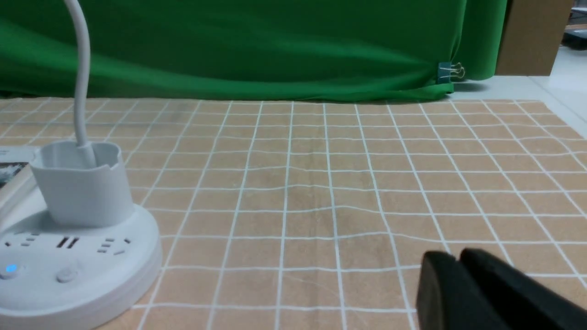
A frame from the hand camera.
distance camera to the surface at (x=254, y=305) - 12 in
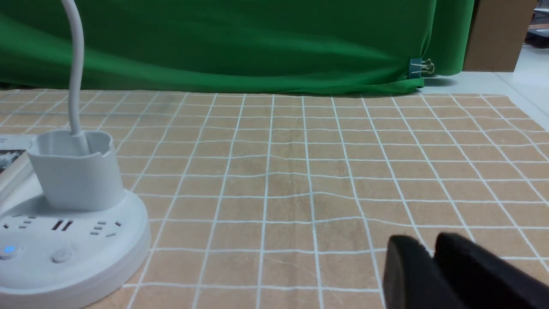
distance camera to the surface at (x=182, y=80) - 24 in
